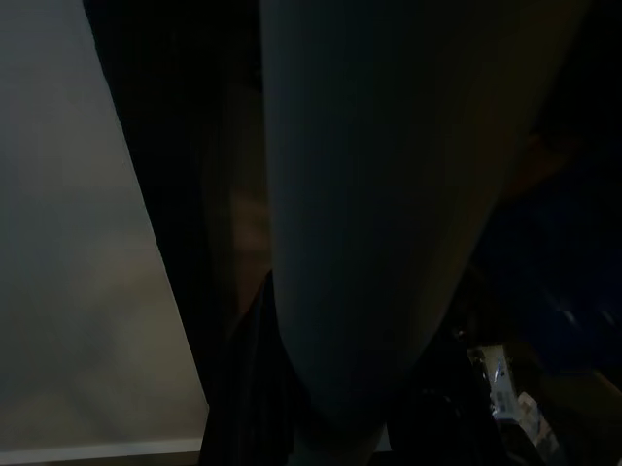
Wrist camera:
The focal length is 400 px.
I'd like the distance from the camera to point column 384, row 75. Give it in metres. Answer: About 0.04 metres.
I need to know which of point column 425, row 329 and point column 395, row 30 is farther from the camera. Answer: point column 425, row 329
Could you estimate how far point column 249, row 343 is from the camera in metres? Answer: About 0.07 metres from the camera.
Range to point column 555, row 417 in metres? Answer: 0.58 metres.
If I'm looking through this camera, how far away is point column 286, row 353 in metres? Answer: 0.07 metres or so.
Estimate depth: point column 371, row 16. Give it in metres. Answer: The depth is 0.04 metres.
